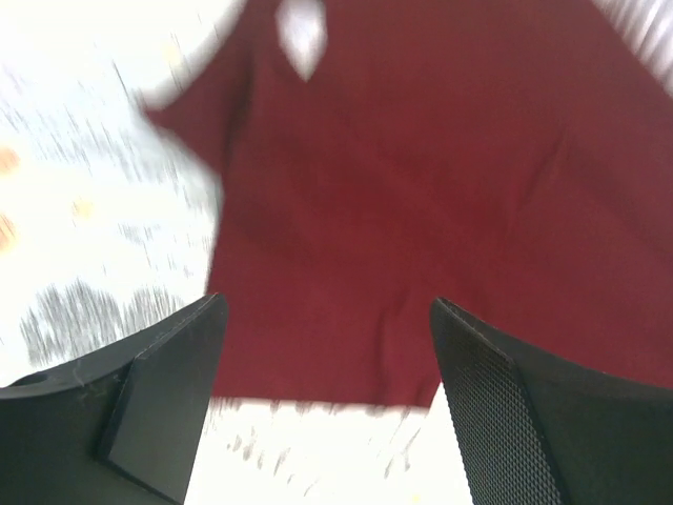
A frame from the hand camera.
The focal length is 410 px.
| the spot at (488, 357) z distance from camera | 9.4cm. |
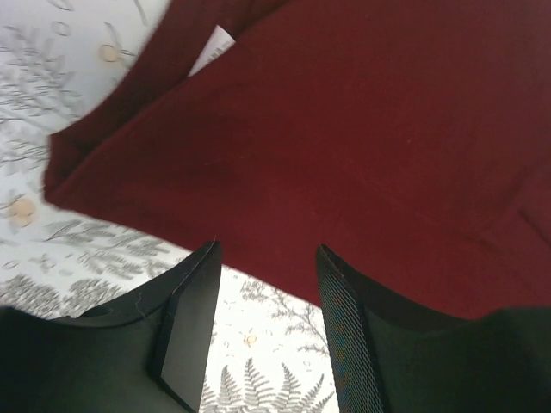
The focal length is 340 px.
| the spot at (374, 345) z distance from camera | 6.5cm. |
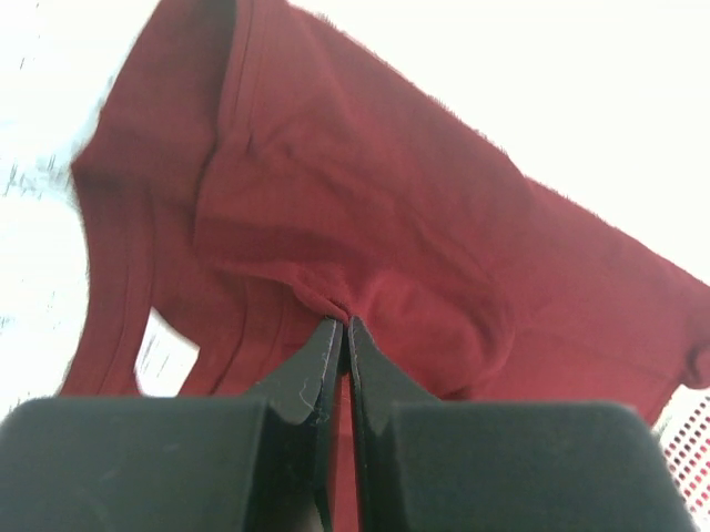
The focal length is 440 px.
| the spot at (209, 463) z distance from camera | 3.1cm. |
